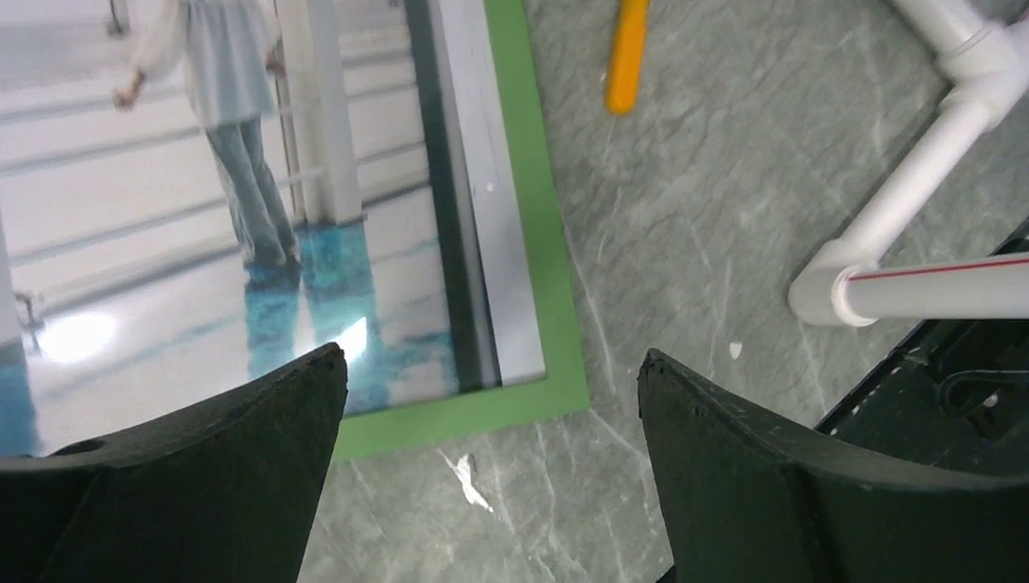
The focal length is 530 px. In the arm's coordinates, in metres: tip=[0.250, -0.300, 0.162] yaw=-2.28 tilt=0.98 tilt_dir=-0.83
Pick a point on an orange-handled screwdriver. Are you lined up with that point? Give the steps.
Orange-handled screwdriver: pixel (630, 33)
Spot straight below the gripper: (458, 347)
Error right in the picture ≈ 0.094 m
Error up in the picture ≈ 0.178 m
Picture right, in the arm's axes = (cos(yaw), sin(yaw)) = (cos(-2.28), sin(-2.28)) = (-0.651, -0.759)
Picture up, in the arm's axes = (-sin(yaw), cos(yaw)) = (0.759, -0.651)
Move = error right × picture right + error up × picture up = 0.094 × (-0.651, -0.759) + 0.178 × (0.759, -0.651) = (0.074, -0.187) m
Goal = tip + move = (0.250, -0.300) + (0.074, -0.187) = (0.324, -0.487) m
Distance to move = √(0.074² + (-0.187)²) = 0.201 m
Lined up (within 0.02 m)? 0.201 ≥ 0.02, so no
